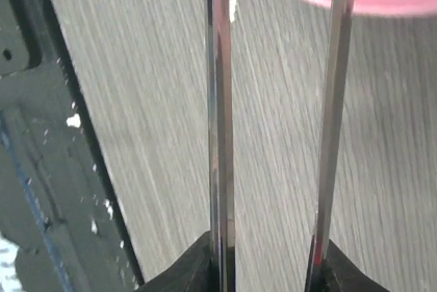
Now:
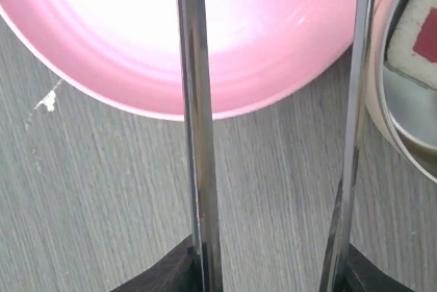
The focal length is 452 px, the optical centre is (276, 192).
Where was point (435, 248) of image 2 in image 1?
out of view
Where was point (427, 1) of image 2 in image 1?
out of view
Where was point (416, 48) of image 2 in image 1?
out of view
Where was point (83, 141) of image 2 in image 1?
[266, 56]
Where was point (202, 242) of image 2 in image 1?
on the gripper
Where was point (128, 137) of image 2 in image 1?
[319, 48]
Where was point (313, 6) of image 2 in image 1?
out of view
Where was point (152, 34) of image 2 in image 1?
out of view
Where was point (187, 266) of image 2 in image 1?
on the gripper
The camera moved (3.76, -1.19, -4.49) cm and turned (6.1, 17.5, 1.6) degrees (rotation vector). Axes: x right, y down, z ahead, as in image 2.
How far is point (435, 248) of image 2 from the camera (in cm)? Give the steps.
Same point in image 1: out of view, so can't triangulate
Estimated depth ≈ 26.5 cm
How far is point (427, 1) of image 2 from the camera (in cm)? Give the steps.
Same point in image 1: out of view, so can't triangulate
Estimated depth ≈ 19.9 cm
